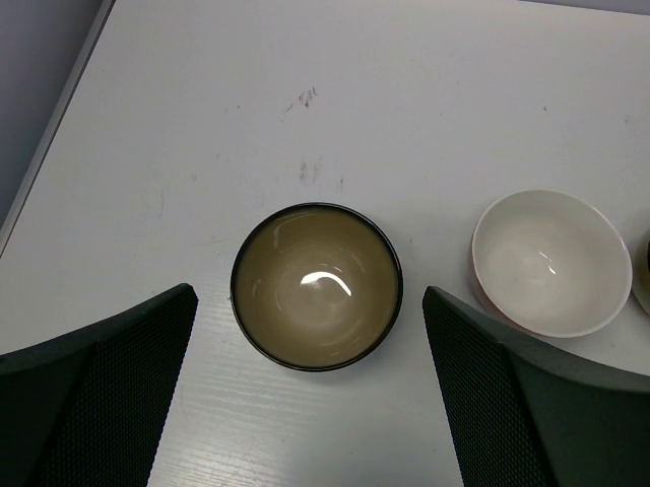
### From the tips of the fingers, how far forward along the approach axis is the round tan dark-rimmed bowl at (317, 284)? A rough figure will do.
11 centimetres ahead.

